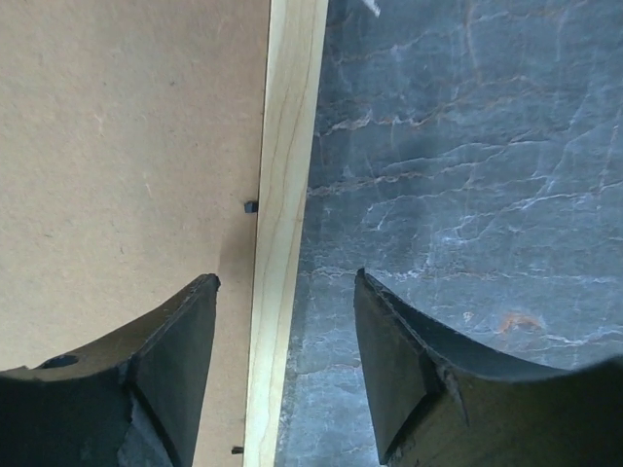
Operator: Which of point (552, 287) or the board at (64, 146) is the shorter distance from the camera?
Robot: the board at (64, 146)
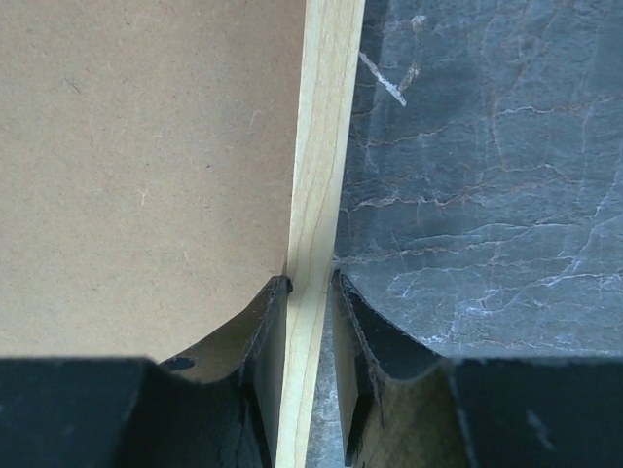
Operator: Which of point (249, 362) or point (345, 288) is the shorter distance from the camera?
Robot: point (249, 362)
